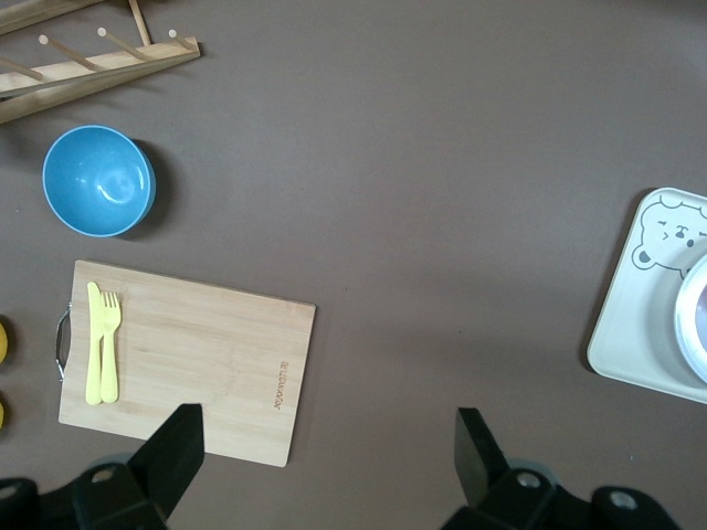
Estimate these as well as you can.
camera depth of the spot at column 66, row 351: 60.0 cm.
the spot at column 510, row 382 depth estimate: 59.9 cm.
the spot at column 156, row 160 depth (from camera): 56.9 cm.
